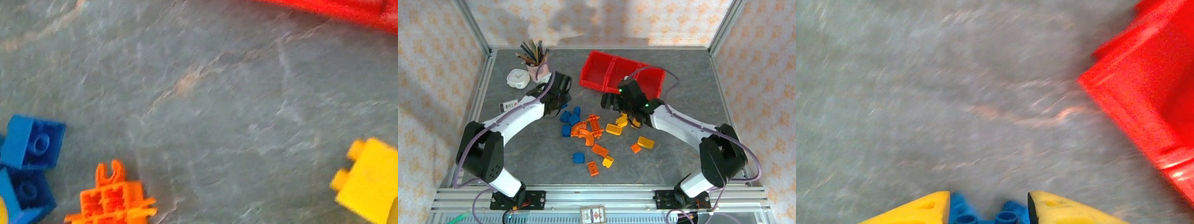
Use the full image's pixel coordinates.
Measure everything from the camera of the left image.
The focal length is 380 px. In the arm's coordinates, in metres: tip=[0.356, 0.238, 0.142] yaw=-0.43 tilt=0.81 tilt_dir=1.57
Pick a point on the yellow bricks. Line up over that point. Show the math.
Yellow bricks: pixel (396, 181)
Spot straight below the gripper: (291, 193)
Gap right in the picture ≈ 0.051 m
Gap up in the picture ≈ 0.007 m
Picture right, in the arm's axes = (cos(yaw), sin(yaw)) = (cos(-0.43), sin(-0.43)) = (0.909, -0.417)
Picture up, in the arm's axes = (-sin(yaw), cos(yaw)) = (0.417, 0.909)
Move = gap right · picture right + gap up · picture up = 0.051 · (0.909, -0.417) + 0.007 · (0.417, 0.909) = (0.049, -0.015) m
Target = tip + move = (0.356, 0.238) + (0.049, -0.015) = (0.405, 0.223) m
Length of the move = √(0.049² + (-0.015)²) = 0.051 m
Lined up before moving (within 0.02 m)? 0.051 ≥ 0.02, so no
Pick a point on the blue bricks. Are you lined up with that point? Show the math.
Blue bricks: pixel (27, 148)
Spot straight below the gripper: (291, 193)
Gap right in the picture ≈ -0.163 m
Gap up in the picture ≈ 0.027 m
Picture right, in the arm's axes = (cos(yaw), sin(yaw)) = (cos(-0.43), sin(-0.43)) = (0.909, -0.417)
Picture up, in the arm's axes = (-sin(yaw), cos(yaw)) = (0.417, 0.909)
Move = gap right · picture right + gap up · picture up = -0.163 · (0.909, -0.417) + 0.027 · (0.417, 0.909) = (-0.137, 0.093) m
Target = tip + move = (0.356, 0.238) + (-0.137, 0.093) = (0.219, 0.331) m
Length of the move = √((-0.137)² + 0.093²) = 0.166 m
Lined up (within 0.02 m)? 0.166 ≥ 0.02, so no
